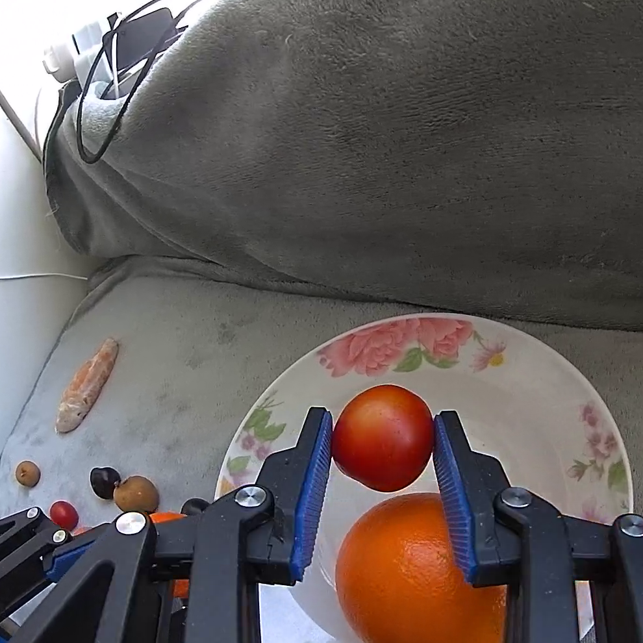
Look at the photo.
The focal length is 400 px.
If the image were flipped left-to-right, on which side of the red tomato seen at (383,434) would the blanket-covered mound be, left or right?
left
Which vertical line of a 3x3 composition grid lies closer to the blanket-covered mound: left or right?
right
